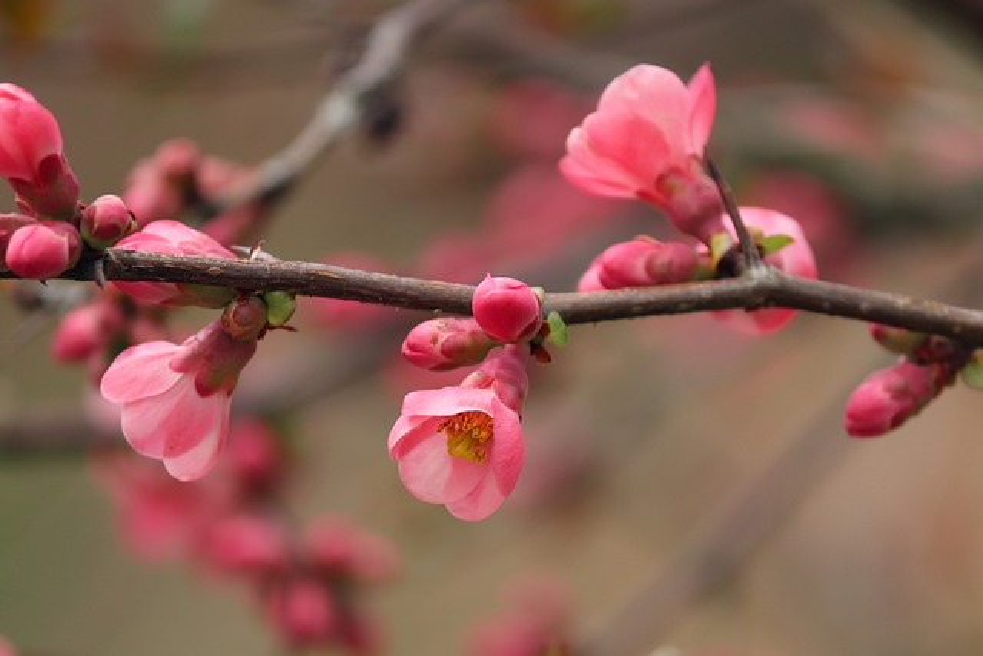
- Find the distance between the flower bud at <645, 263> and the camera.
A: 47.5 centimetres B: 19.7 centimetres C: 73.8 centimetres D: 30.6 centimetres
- D: 30.6 centimetres
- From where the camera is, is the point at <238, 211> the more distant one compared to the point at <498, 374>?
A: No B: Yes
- B: Yes
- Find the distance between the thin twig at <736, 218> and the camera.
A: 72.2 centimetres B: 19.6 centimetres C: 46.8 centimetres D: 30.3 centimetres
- D: 30.3 centimetres
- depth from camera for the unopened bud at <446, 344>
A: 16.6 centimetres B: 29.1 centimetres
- B: 29.1 centimetres
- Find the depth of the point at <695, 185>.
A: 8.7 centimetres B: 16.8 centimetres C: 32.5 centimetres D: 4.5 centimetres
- C: 32.5 centimetres
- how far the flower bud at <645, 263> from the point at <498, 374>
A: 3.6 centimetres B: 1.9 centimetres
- A: 3.6 centimetres
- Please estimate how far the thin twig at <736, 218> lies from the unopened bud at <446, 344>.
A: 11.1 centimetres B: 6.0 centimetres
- B: 6.0 centimetres
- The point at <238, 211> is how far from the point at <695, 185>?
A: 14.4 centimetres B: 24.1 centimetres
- A: 14.4 centimetres
